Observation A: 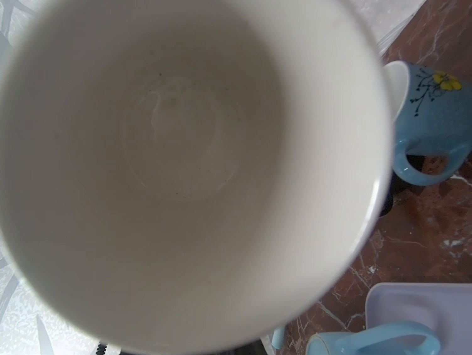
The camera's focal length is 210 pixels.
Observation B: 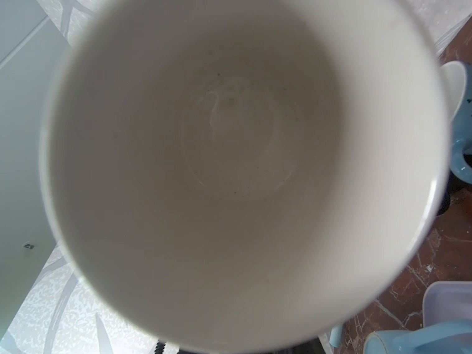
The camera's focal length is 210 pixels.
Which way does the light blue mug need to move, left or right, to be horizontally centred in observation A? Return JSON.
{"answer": "left"}
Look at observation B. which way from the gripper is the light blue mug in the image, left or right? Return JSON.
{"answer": "right"}
